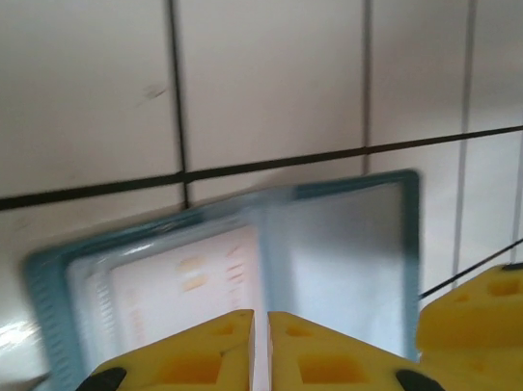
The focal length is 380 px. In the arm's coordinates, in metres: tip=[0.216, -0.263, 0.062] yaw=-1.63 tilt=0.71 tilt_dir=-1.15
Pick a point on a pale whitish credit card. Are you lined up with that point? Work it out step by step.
Pale whitish credit card: pixel (166, 293)
Going straight down, the gripper lands at: (169, 268)
Gap right in the image ~ 0.000 m
Gap up in the image ~ -0.009 m
Image right, in the arm's axes = (cos(yaw), sin(yaw)) = (cos(-1.63), sin(-1.63)) = (-0.059, -0.998)
Image up, in the arm's axes = (-sin(yaw), cos(yaw)) = (0.998, -0.059)
Move = gap right * image right + gap up * image up = 0.000 * (-0.059, -0.998) + (-0.009) * (0.998, -0.059) = (-0.009, 0.001) m
Target = tip + move = (0.216, -0.263) + (-0.009, 0.001) = (0.207, -0.262) m
Distance to move = sqrt((-0.009)**2 + 0.001**2) = 0.009 m
Lined up (within 0.02 m)? 0.009 < 0.02, so yes
